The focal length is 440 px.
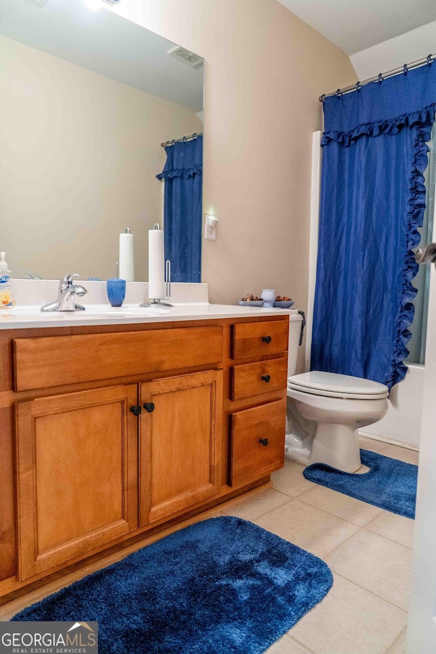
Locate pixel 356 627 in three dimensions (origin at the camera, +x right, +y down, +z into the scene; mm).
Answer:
(358, 775, 1139)

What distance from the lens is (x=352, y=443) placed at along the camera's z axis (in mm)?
2080

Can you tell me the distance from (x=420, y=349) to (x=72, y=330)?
2.03 meters

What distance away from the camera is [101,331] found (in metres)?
1.23

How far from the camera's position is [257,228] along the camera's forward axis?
94.7 inches

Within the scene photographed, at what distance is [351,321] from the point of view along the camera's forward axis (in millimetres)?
2562

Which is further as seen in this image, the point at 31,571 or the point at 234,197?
the point at 234,197

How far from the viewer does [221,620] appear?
113 centimetres

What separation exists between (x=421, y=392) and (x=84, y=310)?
1.81 metres

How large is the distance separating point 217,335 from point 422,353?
1.48 m

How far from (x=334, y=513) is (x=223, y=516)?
439 mm

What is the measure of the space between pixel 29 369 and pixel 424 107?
7.43 ft

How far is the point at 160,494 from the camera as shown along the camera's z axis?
4.68 feet

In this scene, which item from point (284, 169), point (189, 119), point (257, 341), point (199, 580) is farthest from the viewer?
point (284, 169)

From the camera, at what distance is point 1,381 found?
1.06 metres

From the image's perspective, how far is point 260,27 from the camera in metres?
2.30

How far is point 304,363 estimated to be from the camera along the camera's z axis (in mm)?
2812

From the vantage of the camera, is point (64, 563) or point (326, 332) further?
point (326, 332)

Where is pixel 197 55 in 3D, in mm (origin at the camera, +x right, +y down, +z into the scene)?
(-95, -1244, 2021)

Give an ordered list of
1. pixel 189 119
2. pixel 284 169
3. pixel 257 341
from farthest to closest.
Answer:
1. pixel 284 169
2. pixel 189 119
3. pixel 257 341

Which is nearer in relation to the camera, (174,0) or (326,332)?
(174,0)

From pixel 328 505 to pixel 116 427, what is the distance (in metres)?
0.99

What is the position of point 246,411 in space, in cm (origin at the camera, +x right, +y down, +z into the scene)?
(11, 33, 171)
